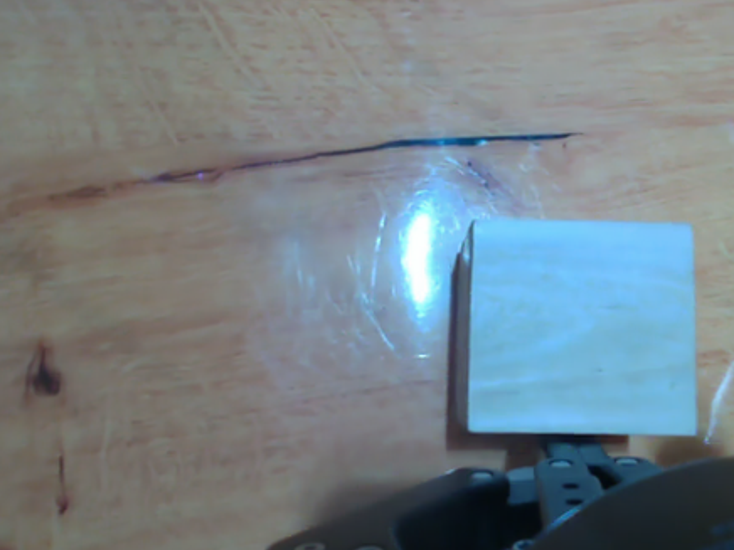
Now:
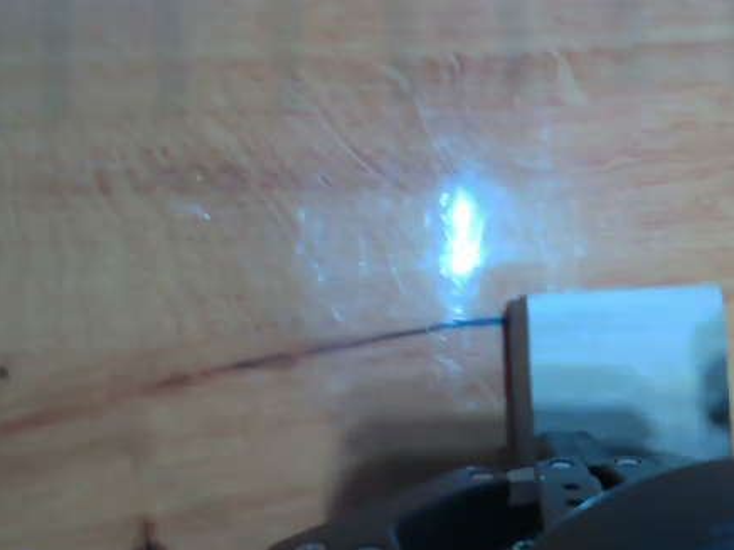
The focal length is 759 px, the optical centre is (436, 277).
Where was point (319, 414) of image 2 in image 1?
[246, 234]
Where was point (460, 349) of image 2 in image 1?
[406, 170]
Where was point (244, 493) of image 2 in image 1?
[158, 317]
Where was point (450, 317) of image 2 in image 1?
[396, 135]
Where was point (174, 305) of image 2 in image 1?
[89, 111]
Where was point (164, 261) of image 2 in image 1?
[81, 64]
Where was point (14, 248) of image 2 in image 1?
out of view
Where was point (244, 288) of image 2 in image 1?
[169, 96]
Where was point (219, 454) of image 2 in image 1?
[131, 274]
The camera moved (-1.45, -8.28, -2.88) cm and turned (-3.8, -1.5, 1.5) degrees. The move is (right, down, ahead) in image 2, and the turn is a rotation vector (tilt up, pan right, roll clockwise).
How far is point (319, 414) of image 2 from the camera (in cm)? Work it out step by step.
Same point in image 1: (246, 234)
Lens distortion: small
Corrected for the turn = (246, 234) rotated by (3.8, 1.5, -1.5) degrees = (264, 188)
Shift in y = 188 - 414 = -226 px
Pixels from centre = 188 - 277 = -89 px
Depth = (focal length × move down - pixels from centre × move ahead) / shift = (759 × (-8.28) - (-89) × (-2.88)) / (-226) = (-6284.52 - 256.32) / (-226) = -6540.84 / (-226) = 28.9 cm
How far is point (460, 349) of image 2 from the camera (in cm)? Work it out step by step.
Same point in image 1: (406, 170)
Lens distortion: small
Corrected for the turn = (406, 170) rotated by (3.8, 1.5, -1.5) degrees = (422, 119)
Shift in y = 119 - 349 = -230 px
Pixels from centre = 119 - 277 = -158 px
Depth = (focal length × move down - pixels from centre × move ahead) / shift = (759 × (-8.28) - (-158) × (-2.88)) / (-230) = (-6284.52 - 455.04) / (-230) = -6739.56 / (-230) = 29.3 cm
